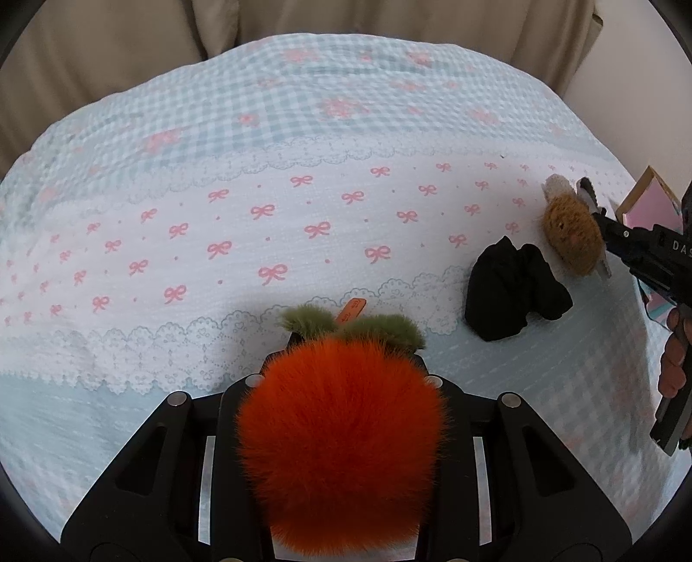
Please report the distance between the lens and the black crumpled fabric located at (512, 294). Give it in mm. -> About 135 mm
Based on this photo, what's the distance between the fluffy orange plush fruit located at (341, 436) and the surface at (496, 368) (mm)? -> About 115 mm
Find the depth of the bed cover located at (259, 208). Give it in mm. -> About 171 mm
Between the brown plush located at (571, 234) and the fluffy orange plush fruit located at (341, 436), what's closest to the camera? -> The fluffy orange plush fruit
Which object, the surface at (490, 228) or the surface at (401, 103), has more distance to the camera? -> The surface at (401, 103)
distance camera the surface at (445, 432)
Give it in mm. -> About 58 mm
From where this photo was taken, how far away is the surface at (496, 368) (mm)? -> About 127 mm
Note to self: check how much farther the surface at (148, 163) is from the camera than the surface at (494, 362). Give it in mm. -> About 61 mm
